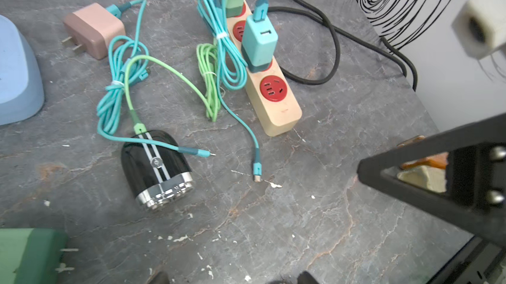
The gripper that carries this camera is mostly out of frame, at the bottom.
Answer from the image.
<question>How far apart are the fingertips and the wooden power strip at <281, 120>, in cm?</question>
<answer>19.3 cm from the fingertips.</answer>
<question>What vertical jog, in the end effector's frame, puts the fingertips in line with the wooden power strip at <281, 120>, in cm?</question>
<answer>Go 2.2 cm up.</answer>
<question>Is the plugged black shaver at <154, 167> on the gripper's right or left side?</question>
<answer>That's left.</answer>
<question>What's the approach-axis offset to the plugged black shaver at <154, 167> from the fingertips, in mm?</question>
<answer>About 99 mm, forward only.</answer>
